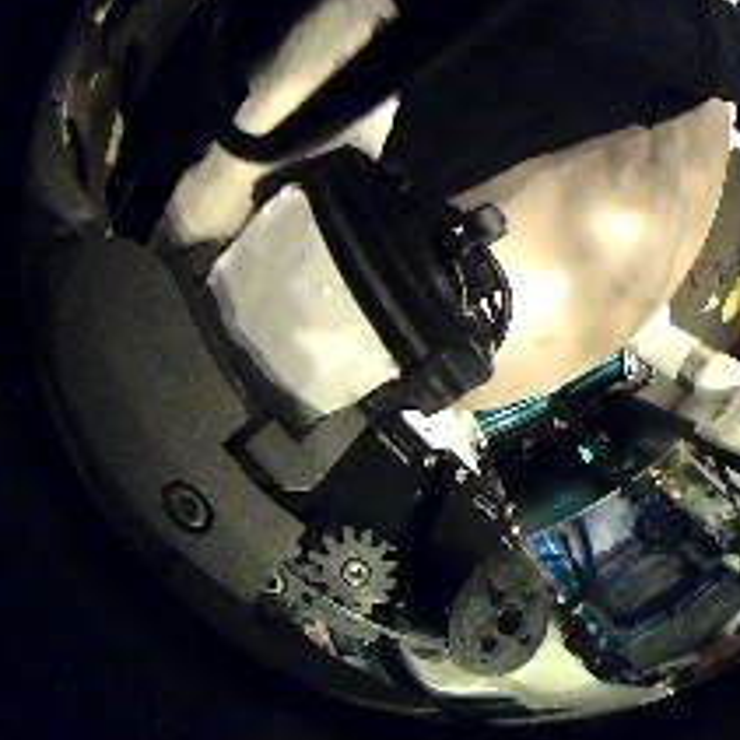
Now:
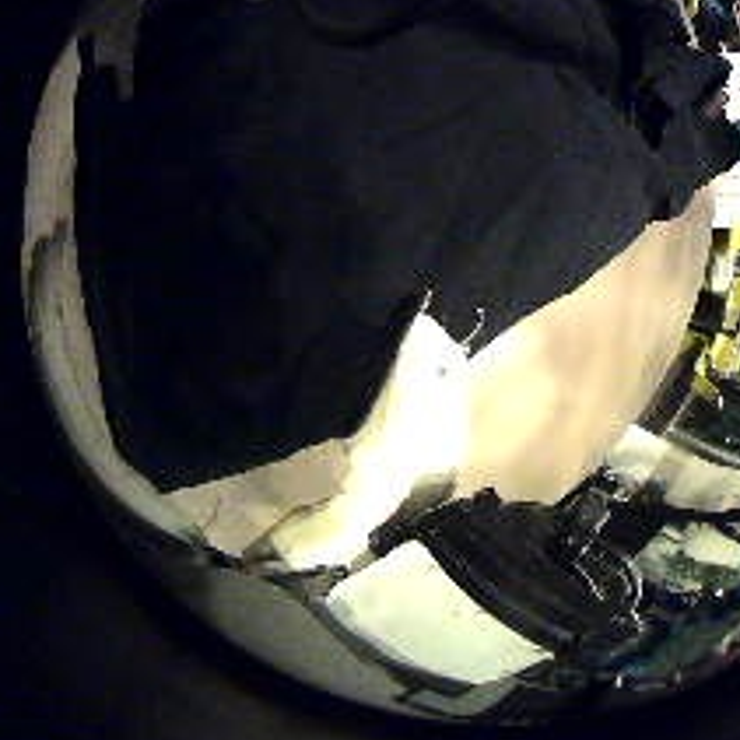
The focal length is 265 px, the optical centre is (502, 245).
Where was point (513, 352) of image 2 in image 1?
[522, 195]
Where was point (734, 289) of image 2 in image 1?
out of view
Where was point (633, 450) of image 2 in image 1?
[664, 343]
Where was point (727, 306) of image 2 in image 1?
out of view
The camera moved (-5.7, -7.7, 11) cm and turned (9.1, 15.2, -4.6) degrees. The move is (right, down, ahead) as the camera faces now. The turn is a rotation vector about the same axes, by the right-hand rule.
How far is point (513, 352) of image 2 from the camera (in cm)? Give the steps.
In image 1: (522, 195)
Lens distortion: small
Without the rotation = (522, 195) rotated by (-9.1, -15.2, 4.6) degrees = (454, 236)
Shift in y = 236 − 352 = -116 px
Pixels from centre = 236 − 245 = -9 px
Depth = (focal length × move down − pixels from centre × move ahead) ÷ shift = (265 × (-7.7) − (-9) × 11) ÷ (-116) = (-2040.5 − (-99)) ÷ (-116) = -1941.5 ÷ (-116) = 16.7 cm
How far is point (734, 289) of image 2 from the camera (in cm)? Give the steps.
In image 1: out of view, so can't triangulate
Depth by eye ≈ 244.2 cm
